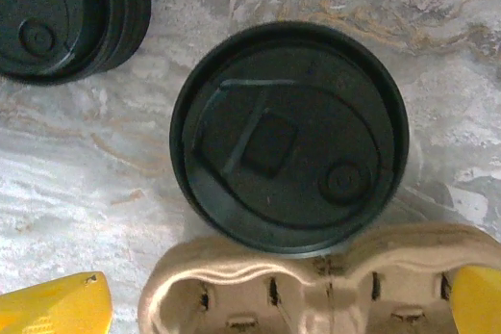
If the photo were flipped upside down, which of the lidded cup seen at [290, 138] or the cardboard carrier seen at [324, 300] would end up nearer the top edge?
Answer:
the cardboard carrier
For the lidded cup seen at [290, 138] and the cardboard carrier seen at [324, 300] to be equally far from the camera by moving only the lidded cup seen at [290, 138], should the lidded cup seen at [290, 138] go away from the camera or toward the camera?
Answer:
away from the camera
